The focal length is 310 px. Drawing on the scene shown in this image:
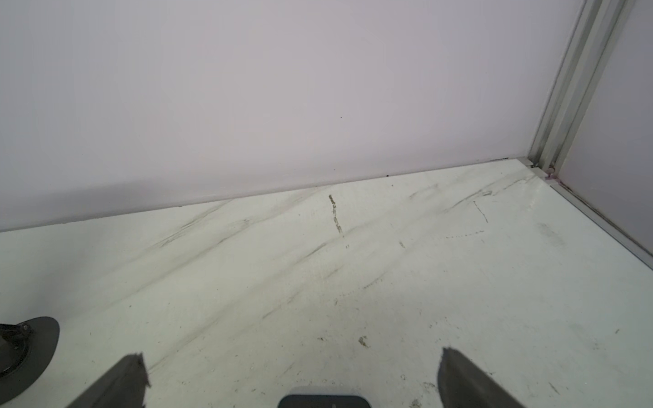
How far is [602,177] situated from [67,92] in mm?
694

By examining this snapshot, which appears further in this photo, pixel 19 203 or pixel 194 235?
pixel 19 203

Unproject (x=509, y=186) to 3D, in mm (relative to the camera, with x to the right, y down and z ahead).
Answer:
(232, -22, 431)

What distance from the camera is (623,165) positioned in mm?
420

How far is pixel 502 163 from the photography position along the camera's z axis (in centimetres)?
47.0

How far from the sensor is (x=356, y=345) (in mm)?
277

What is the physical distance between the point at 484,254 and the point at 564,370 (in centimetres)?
11.1

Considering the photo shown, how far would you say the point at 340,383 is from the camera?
254 mm

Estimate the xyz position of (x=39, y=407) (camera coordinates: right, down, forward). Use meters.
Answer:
(-0.242, 0.161, 0.235)

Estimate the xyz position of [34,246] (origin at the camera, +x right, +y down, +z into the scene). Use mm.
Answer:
(-398, 55, 371)

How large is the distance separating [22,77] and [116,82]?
110mm

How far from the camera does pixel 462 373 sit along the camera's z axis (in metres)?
0.09

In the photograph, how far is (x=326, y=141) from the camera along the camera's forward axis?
44.4 cm

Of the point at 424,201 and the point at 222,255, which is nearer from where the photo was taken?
the point at 222,255

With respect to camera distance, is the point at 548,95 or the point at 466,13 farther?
the point at 548,95

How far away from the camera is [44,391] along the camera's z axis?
0.24m

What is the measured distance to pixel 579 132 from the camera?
18.31 inches

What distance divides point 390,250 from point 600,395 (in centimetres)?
18.1

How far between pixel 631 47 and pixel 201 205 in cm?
55.0

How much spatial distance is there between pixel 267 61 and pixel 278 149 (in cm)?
11.5

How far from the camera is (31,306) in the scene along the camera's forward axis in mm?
304
